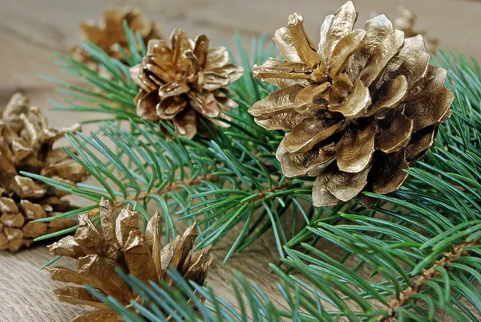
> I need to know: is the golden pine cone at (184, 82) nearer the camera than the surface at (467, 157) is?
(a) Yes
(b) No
(b)
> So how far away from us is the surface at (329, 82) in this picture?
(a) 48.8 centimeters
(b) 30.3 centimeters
(b)
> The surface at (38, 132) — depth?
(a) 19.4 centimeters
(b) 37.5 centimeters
(b)
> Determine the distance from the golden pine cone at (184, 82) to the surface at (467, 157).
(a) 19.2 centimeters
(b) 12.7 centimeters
(b)
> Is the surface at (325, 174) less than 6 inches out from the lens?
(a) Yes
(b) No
(b)
